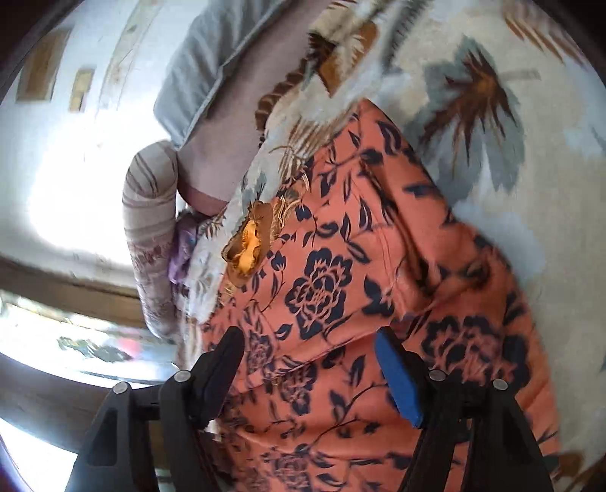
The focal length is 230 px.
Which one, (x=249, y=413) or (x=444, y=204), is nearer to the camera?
(x=444, y=204)

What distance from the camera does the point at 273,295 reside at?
0.810ft

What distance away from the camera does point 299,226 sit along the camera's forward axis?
23.5cm

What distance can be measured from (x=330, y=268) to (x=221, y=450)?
1.257 ft

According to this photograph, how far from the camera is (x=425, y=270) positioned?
0.124 metres

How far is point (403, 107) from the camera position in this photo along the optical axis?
0.524 feet

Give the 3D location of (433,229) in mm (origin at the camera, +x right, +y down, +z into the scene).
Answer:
(72, -21, 118)

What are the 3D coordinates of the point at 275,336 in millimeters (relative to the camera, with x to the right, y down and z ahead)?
(-31, 70, 225)

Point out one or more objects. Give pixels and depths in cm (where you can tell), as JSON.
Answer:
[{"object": "window", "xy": [76, 340]}, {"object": "collar", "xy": [249, 242], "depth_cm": 33.2}]

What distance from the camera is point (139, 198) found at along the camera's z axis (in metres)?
0.390

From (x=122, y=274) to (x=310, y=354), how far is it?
4.647 ft

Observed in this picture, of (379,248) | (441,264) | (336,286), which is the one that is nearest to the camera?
(441,264)

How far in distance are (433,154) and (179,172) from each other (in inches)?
22.82

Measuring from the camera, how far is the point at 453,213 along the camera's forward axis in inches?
4.88

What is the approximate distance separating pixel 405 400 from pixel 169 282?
775mm

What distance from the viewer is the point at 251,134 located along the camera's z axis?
42.8 centimetres

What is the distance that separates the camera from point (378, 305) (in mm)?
146

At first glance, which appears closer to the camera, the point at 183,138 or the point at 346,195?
the point at 346,195
